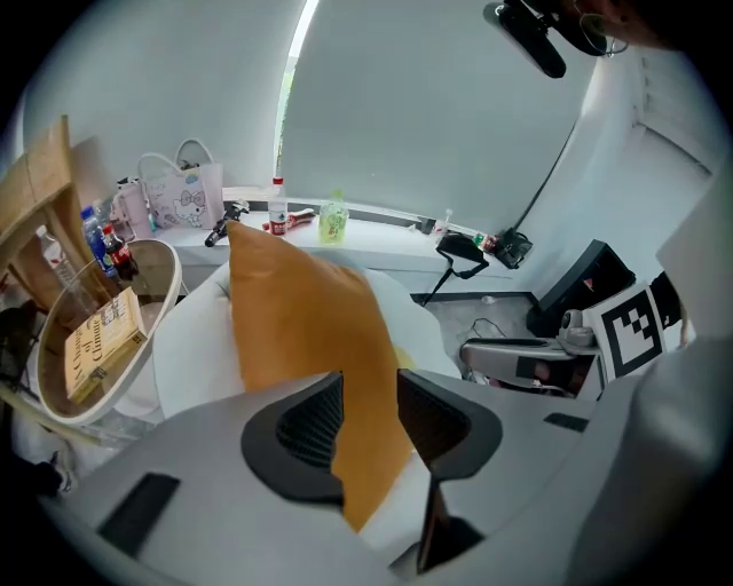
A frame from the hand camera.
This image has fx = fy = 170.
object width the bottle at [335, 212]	10.4 cm
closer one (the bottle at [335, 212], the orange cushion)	The orange cushion
